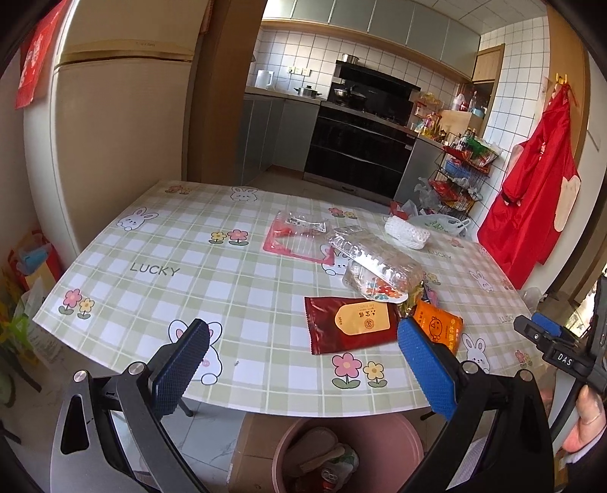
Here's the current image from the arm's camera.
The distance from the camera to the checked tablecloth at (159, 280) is 320 mm.
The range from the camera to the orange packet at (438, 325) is 333 mm.
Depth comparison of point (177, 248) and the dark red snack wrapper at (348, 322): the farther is point (177, 248).
